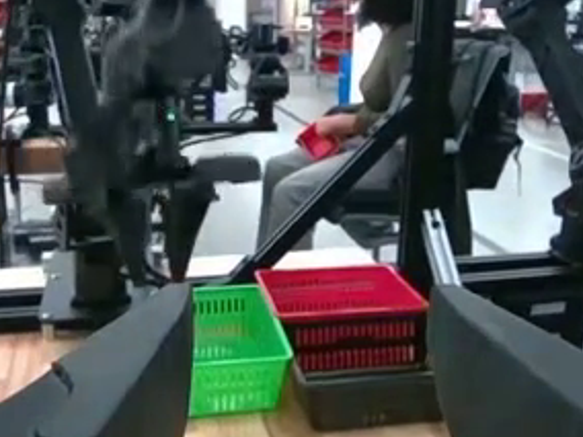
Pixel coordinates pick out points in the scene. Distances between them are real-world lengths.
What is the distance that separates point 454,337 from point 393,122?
66.6 centimetres

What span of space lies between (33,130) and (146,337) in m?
1.76

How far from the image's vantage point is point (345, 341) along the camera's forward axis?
0.65 m

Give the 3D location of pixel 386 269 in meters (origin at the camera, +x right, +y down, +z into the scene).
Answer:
(0.104, 0.056, 0.744)

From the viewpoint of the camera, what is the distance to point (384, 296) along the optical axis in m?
0.72

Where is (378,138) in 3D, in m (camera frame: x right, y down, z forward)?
(0.095, -0.089, 0.740)

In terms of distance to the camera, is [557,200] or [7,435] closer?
[7,435]

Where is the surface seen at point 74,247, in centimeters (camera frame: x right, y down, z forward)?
(-23.2, 3.0, 70.2)

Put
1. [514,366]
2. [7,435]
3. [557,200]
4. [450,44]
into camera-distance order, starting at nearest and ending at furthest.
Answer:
[7,435], [514,366], [450,44], [557,200]

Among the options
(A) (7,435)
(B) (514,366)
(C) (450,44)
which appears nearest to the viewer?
(A) (7,435)

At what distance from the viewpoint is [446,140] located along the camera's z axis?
2.481 ft

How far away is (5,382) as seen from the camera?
61.4cm

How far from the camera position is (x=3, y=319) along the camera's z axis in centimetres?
70.5

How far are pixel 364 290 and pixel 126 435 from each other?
660 millimetres

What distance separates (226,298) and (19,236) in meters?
1.80

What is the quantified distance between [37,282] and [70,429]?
79.7cm

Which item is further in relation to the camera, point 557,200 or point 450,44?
point 557,200

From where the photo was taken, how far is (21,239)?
2.26 meters

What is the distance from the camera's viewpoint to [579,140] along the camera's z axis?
31.89 inches

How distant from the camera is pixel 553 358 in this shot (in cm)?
7.9

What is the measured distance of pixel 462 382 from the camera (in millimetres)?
93

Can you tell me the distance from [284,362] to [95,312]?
0.815 ft

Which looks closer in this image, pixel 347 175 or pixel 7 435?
pixel 7 435
